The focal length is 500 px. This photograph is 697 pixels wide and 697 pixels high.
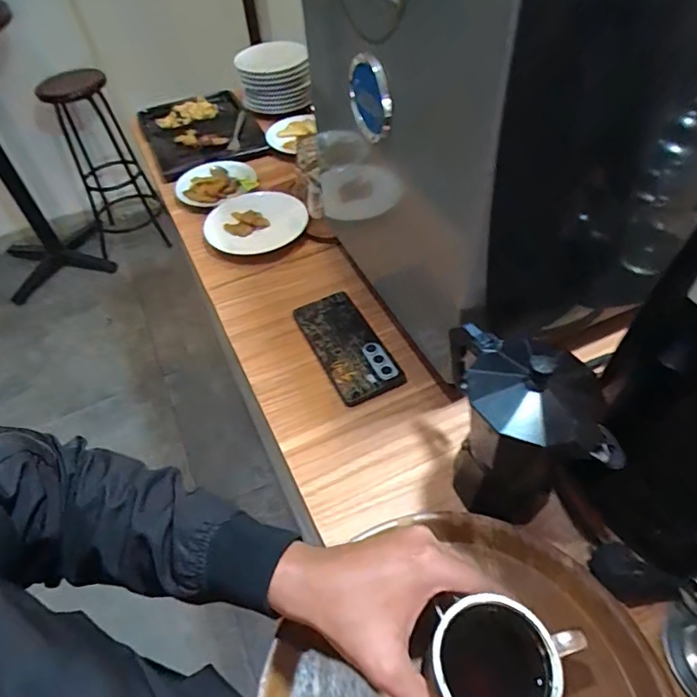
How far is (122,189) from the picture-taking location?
7.277 feet

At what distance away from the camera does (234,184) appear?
0.825m

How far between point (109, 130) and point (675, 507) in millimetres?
2216

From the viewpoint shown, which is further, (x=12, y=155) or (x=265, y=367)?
(x=12, y=155)

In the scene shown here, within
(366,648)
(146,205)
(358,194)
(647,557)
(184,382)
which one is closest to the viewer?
(366,648)

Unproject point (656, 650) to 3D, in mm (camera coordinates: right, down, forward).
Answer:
(239, 234, 386)

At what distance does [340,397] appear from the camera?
0.556 metres

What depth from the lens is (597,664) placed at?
0.375 meters

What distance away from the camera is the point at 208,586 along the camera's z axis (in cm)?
35.1

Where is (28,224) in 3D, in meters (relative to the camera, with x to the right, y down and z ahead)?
(-1.452, -0.564, 2.258)

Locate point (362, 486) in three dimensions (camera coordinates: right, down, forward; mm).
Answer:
(14, 136, 492)

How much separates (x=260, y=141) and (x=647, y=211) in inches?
25.61

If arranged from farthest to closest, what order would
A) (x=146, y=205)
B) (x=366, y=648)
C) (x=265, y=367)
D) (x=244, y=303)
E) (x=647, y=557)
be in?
(x=146, y=205) > (x=244, y=303) > (x=265, y=367) > (x=647, y=557) > (x=366, y=648)

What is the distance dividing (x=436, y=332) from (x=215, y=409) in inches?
54.72

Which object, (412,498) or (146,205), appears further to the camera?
(146,205)

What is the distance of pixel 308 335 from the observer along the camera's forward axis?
0.617 m

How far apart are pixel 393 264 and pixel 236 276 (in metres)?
0.252

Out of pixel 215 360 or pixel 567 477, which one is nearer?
pixel 567 477

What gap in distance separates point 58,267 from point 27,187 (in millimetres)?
368

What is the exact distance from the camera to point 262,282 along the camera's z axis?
69.8 cm

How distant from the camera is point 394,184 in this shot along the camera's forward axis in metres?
0.773

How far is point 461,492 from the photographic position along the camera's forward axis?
460mm

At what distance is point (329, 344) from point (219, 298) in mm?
189
